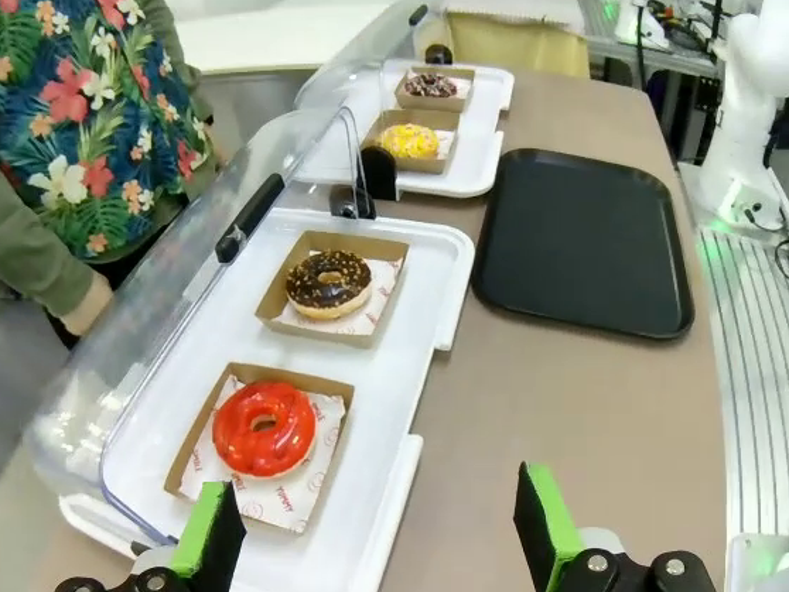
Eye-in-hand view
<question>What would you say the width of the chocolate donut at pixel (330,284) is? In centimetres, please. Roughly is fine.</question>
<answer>I'd put it at 9 cm.</answer>
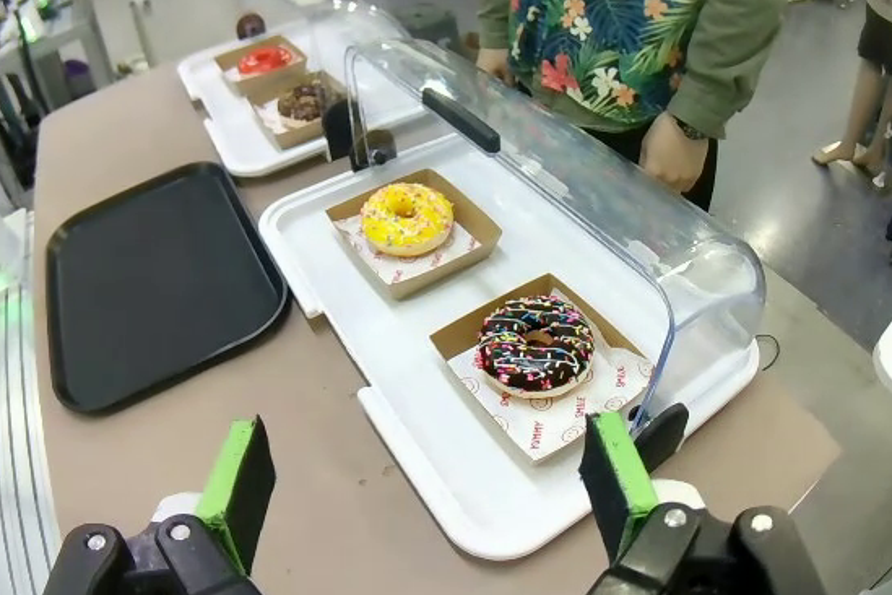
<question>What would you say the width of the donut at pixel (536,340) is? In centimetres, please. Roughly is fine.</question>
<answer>I'd put it at 9 cm.</answer>
